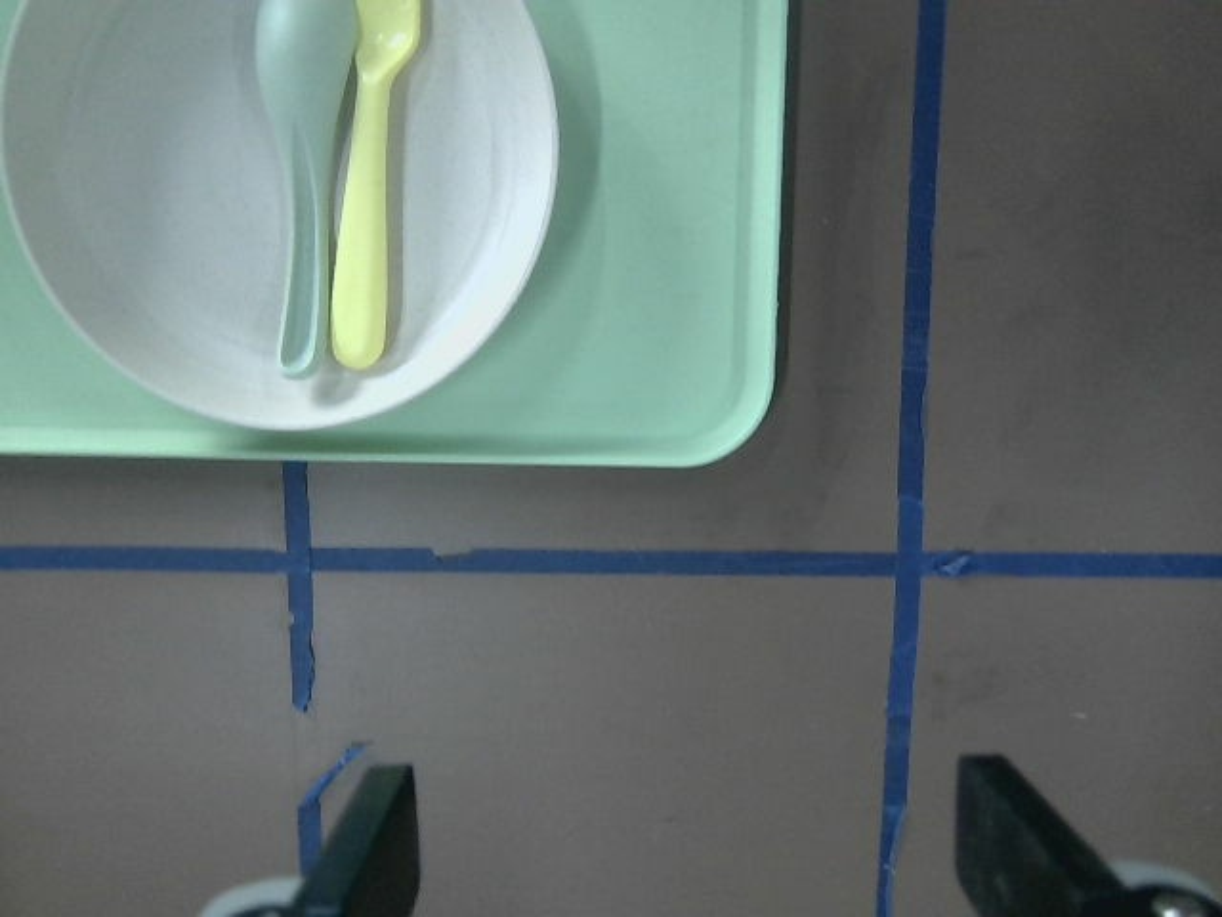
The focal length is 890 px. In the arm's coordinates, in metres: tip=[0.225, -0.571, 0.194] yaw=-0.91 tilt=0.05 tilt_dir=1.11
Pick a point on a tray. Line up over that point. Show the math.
Tray: at (634, 354)
Spot straight below the gripper: (659, 575)
Gap right in the image ≈ -0.008 m
Gap up in the image ≈ 0.087 m
Image right, in the arm's axes = (cos(yaw), sin(yaw)) = (cos(-0.91), sin(-0.91)) = (0.614, -0.790)
Image up, in the arm's axes = (-sin(yaw), cos(yaw)) = (0.790, 0.614)
Move = gap right × image right + gap up × image up = -0.008 × (0.614, -0.790) + 0.087 × (0.790, 0.614) = (0.064, 0.060) m
Goal = tip + move = (0.225, -0.571) + (0.064, 0.060) = (0.289, -0.511) m
Distance to move = √(0.064² + 0.060²) = 0.088 m
Already lined up (within 0.02 m)? 0.088 ≥ 0.02, so no
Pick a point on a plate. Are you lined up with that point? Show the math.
Plate: at (138, 151)
Spot straight below the gripper: (659, 575)
Gap right in the image ≈ -0.193 m
Gap up in the image ≈ 0.168 m
Image right, in the arm's axes = (cos(yaw), sin(yaw)) = (cos(-0.91), sin(-0.91)) = (0.614, -0.790)
Image up, in the arm's axes = (-sin(yaw), cos(yaw)) = (0.790, 0.614)
Move = gap right × image right + gap up × image up = -0.193 × (0.614, -0.790) + 0.168 × (0.790, 0.614) = (0.014, 0.256) m
Goal = tip + move = (0.225, -0.571) + (0.014, 0.256) = (0.239, -0.315) m
Distance to move = √(0.014² + 0.256²) = 0.256 m
Lined up (within 0.02 m)? 0.256 ≥ 0.02, so no
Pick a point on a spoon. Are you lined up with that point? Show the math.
Spoon: at (302, 37)
Spot straight below the gripper: (659, 575)
Gap right in the image ≈ -0.122 m
Gap up in the image ≈ 0.201 m
Image right, in the arm's axes = (cos(yaw), sin(yaw)) = (cos(-0.91), sin(-0.91)) = (0.614, -0.790)
Image up, in the arm's axes = (-sin(yaw), cos(yaw)) = (0.790, 0.614)
Move = gap right × image right + gap up × image up = -0.122 × (0.614, -0.790) + 0.201 × (0.790, 0.614) = (0.084, 0.220) m
Goal = tip + move = (0.225, -0.571) + (0.084, 0.220) = (0.309, -0.351) m
Distance to move = √(0.084² + 0.220²) = 0.235 m
Lined up (within 0.02 m)? 0.235 ≥ 0.02, so no
